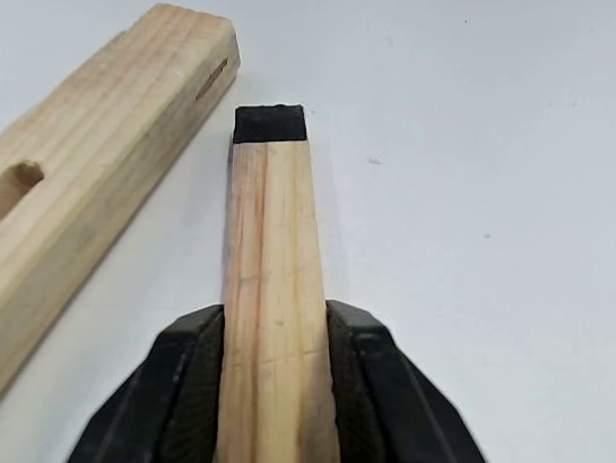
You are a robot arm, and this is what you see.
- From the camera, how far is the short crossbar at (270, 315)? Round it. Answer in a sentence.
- It's roughly 0.09m from the lens.
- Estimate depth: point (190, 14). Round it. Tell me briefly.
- 0.15m.
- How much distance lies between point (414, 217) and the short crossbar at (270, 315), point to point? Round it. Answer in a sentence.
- I'd say 0.07m.
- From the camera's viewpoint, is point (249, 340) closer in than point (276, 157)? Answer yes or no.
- Yes
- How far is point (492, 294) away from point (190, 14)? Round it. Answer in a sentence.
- It comes to 0.16m.
